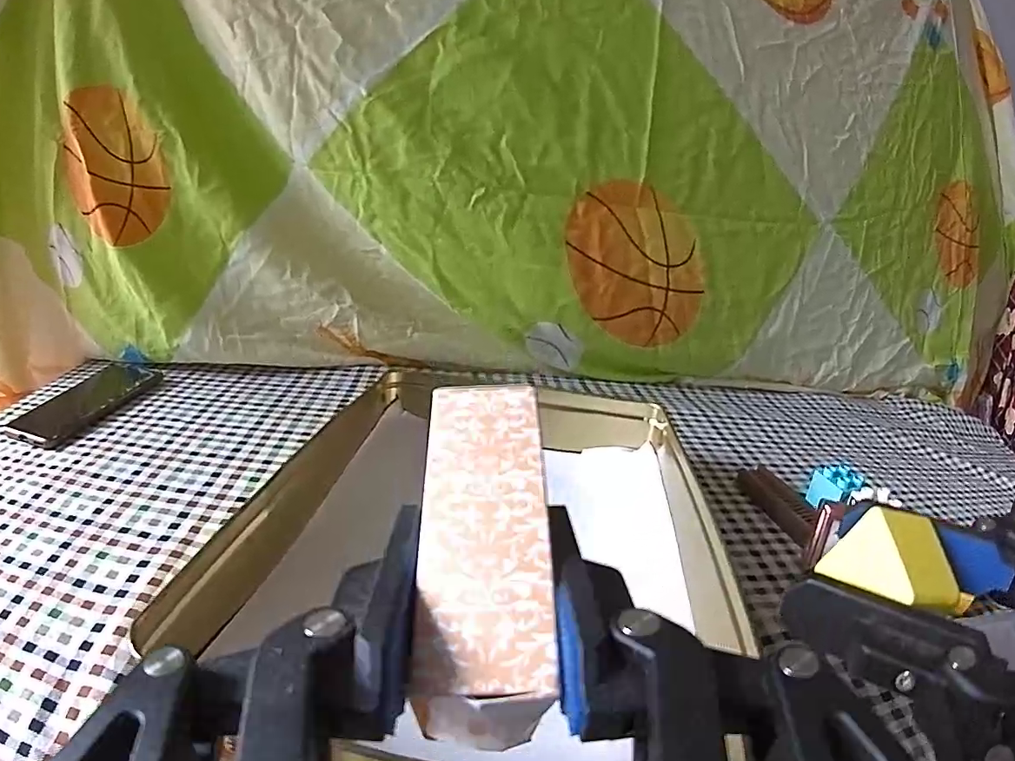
**Question:** I need the width of the orange-and-white patterned rectangular carton at (488, 534). Tell me briefly.
**Answer:** About 1.0 inches across.

**Question:** please estimate depth for the orange-and-white patterned rectangular carton at (488, 534)
Tell me briefly.
**Answer:** Close to 3.9 inches.

